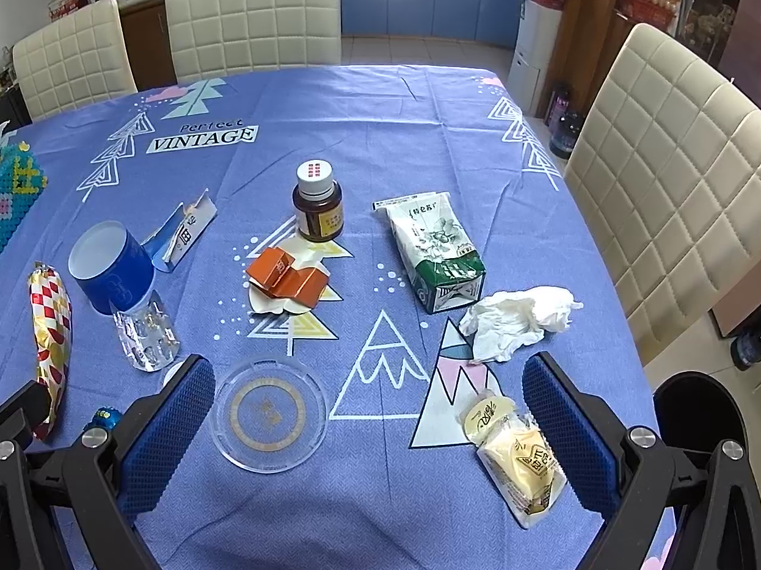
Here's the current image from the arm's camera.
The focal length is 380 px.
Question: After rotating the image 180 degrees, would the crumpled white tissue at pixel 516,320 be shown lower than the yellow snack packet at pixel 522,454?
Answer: Yes.

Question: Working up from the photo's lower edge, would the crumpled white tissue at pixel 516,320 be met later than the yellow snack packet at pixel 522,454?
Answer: Yes.

